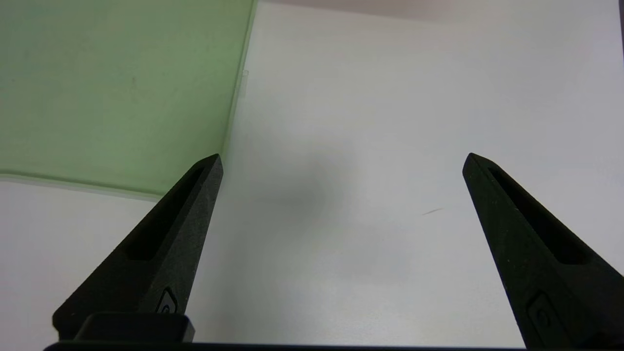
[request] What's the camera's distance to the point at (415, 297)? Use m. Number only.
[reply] 0.279
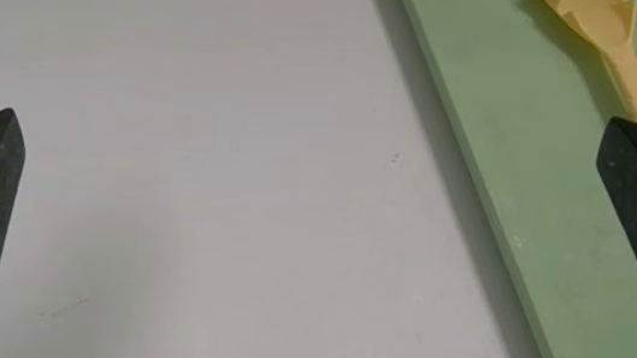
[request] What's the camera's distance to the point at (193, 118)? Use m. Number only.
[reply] 0.282
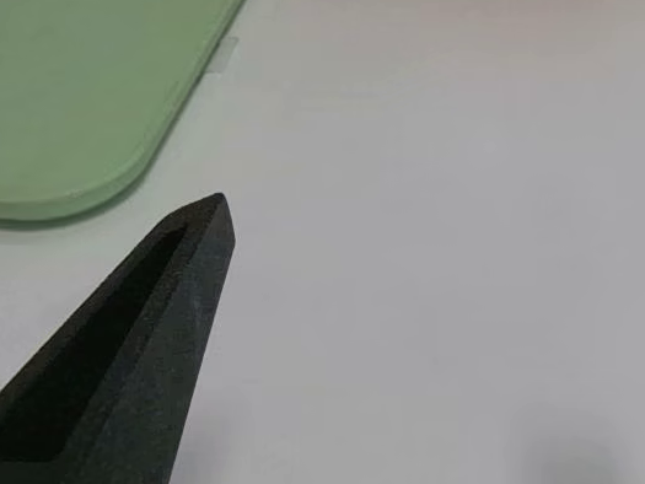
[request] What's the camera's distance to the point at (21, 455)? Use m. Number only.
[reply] 0.082
